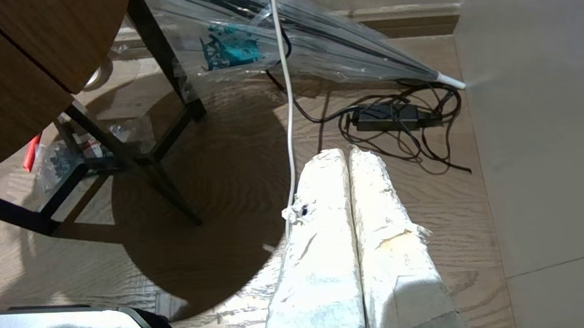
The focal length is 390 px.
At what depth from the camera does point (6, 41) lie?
25.6 cm

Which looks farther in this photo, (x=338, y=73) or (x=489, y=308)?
(x=338, y=73)

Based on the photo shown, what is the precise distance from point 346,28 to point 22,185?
654 millimetres

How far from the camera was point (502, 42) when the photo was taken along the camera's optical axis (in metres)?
0.557

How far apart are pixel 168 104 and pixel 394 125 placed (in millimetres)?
471

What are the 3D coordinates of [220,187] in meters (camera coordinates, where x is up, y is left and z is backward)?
(-0.046, 0.144, -0.778)

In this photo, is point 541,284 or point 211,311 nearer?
point 541,284

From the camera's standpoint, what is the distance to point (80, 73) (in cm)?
31.6

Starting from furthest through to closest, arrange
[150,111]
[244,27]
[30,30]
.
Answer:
[150,111] → [244,27] → [30,30]

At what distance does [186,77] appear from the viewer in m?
0.692

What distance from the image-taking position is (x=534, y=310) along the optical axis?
1.679 feet

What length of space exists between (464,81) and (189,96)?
1.665 ft

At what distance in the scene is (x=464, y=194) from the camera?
666 mm

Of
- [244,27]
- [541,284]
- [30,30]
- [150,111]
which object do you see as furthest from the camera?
[150,111]

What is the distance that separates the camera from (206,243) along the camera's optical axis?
73.8cm

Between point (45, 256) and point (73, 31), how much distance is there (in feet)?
1.783

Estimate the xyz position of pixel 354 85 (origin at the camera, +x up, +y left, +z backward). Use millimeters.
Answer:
(158, -124, -799)

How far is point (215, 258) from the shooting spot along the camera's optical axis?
28.64 inches

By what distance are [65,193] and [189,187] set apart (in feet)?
0.702

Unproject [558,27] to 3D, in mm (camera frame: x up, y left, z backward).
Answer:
(149, -290, -420)

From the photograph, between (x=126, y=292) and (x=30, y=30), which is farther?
(x=126, y=292)

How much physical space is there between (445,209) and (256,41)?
0.429 metres

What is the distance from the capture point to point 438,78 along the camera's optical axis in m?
0.726
